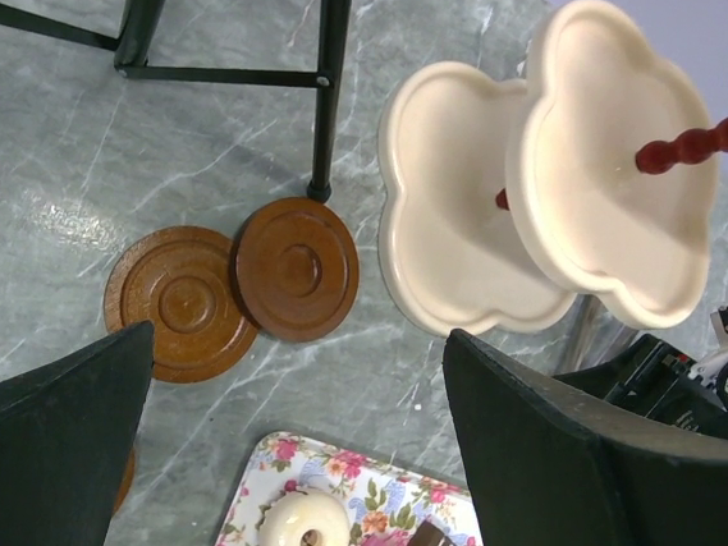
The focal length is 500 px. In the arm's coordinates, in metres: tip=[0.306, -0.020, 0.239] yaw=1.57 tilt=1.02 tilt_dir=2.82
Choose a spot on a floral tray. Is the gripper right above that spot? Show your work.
Floral tray: pixel (245, 509)
Where the gripper would land: (160, 317)
Error right in the picture ≈ 0.067 m
Error up in the picture ≈ -0.143 m
Picture right, in the arm's axes = (cos(yaw), sin(yaw)) = (cos(1.57), sin(1.57)) = (0.001, 1.000)
Picture up, in the arm's axes = (-sin(yaw), cos(yaw)) = (-1.000, 0.001)
Move = error right × picture right + error up × picture up = 0.067 × (0.001, 1.000) + (-0.143) × (-1.000, 0.001) = (0.143, 0.067) m
Goal = tip + move = (0.306, -0.020) + (0.143, 0.067) = (0.449, 0.047) m
Distance to move = √(0.143² + 0.067²) = 0.158 m
Lined up (within 0.02 m)? 0.158 ≥ 0.02, so no
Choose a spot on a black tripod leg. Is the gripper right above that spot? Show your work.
Black tripod leg: pixel (329, 81)
Where the gripper would land: (160, 317)
Error right in the picture ≈ 0.050 m
Error up in the picture ≈ 0.120 m
Picture right, in the arm's axes = (cos(yaw), sin(yaw)) = (cos(1.57), sin(1.57)) = (0.001, 1.000)
Picture up, in the arm's axes = (-sin(yaw), cos(yaw)) = (-1.000, 0.001)
Move = error right × picture right + error up × picture up = 0.050 × (0.001, 1.000) + 0.120 × (-1.000, 0.001) = (-0.120, 0.050) m
Goal = tip + move = (0.306, -0.020) + (-0.120, 0.050) = (0.186, 0.030) m
Distance to move = √((-0.120)² + 0.050²) = 0.130 m
Lined up (within 0.02 m)? 0.130 ≥ 0.02, so no
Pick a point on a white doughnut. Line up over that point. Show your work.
White doughnut: pixel (303, 538)
Where the gripper would land: (160, 317)
Error right in the picture ≈ 0.109 m
Error up in the picture ≈ -0.168 m
Picture right, in the arm's axes = (cos(yaw), sin(yaw)) = (cos(1.57), sin(1.57)) = (0.001, 1.000)
Picture up, in the arm's axes = (-sin(yaw), cos(yaw)) = (-1.000, 0.001)
Move = error right × picture right + error up × picture up = 0.109 × (0.001, 1.000) + (-0.168) × (-1.000, 0.001) = (0.168, 0.109) m
Goal = tip + move = (0.306, -0.020) + (0.168, 0.109) = (0.474, 0.089) m
Distance to move = √(0.168² + 0.109²) = 0.200 m
Lined up already (within 0.02 m)? 0.200 ≥ 0.02, so no
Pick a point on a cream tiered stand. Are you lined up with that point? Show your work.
Cream tiered stand: pixel (459, 234)
Where the gripper would land: (160, 317)
Error right in the picture ≈ 0.266 m
Error up in the picture ≈ 0.078 m
Picture right, in the arm's axes = (cos(yaw), sin(yaw)) = (cos(1.57), sin(1.57)) = (0.001, 1.000)
Picture up, in the arm's axes = (-sin(yaw), cos(yaw)) = (-1.000, 0.001)
Move = error right × picture right + error up × picture up = 0.266 × (0.001, 1.000) + 0.078 × (-1.000, 0.001) = (-0.078, 0.266) m
Goal = tip + move = (0.306, -0.020) + (-0.078, 0.266) = (0.228, 0.246) m
Distance to move = √((-0.078)² + 0.266²) = 0.277 m
Lined up (within 0.02 m)? 0.277 ≥ 0.02, so no
